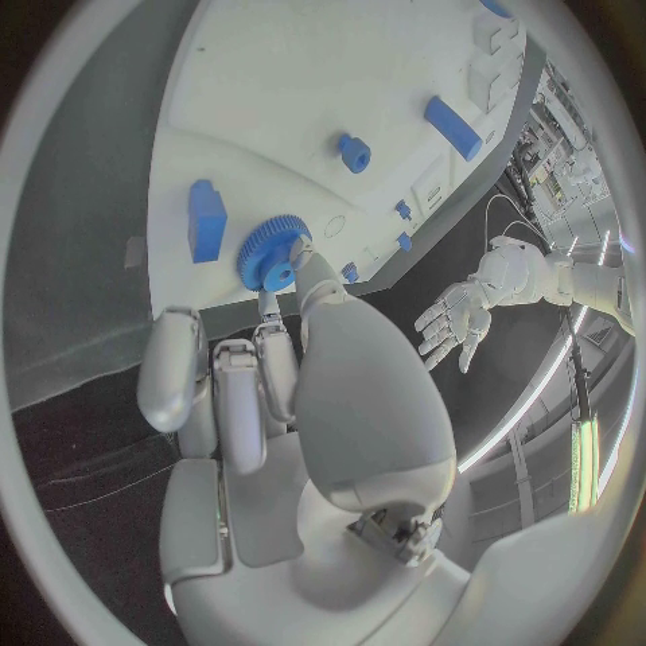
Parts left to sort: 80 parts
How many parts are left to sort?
There are 80 parts left to sort.
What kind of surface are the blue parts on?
A smooth white surface
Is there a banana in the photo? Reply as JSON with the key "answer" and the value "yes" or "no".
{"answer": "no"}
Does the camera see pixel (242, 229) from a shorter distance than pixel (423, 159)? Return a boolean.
true
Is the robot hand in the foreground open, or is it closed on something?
Its thumb and a finger are closed on a blue gear.
